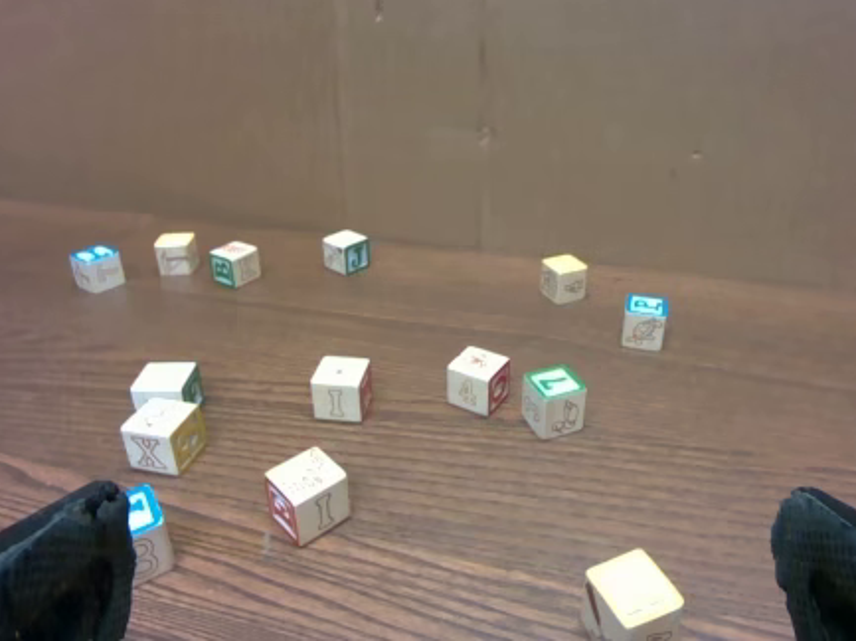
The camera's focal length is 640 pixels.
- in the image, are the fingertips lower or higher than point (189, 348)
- Lower.
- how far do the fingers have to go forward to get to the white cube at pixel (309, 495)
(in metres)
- 0.164 metres.
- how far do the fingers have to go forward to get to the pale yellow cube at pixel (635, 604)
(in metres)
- 0.105 metres.
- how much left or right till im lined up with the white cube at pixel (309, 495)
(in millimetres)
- Left: 78 millimetres.
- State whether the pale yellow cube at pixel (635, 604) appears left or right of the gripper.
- Right.
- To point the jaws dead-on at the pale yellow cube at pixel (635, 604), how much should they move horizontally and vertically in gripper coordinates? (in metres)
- Right: 0.065 metres / down: 0.150 metres.
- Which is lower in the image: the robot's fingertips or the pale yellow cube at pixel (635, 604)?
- The pale yellow cube at pixel (635, 604).
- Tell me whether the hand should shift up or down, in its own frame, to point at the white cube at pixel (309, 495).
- Down.
